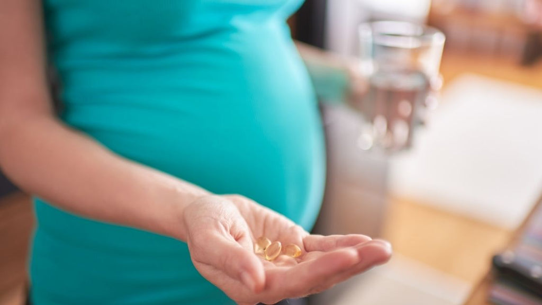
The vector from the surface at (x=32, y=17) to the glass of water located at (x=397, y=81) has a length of 32.6 centimetres.
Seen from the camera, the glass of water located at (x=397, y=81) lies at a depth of 75.1 centimetres.
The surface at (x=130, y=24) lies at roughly 59.5 centimetres from the camera.
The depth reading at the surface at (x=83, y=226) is 61.8 centimetres.
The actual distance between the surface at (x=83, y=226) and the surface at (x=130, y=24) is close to 15.1 centimetres.
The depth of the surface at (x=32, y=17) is 57.8 centimetres.
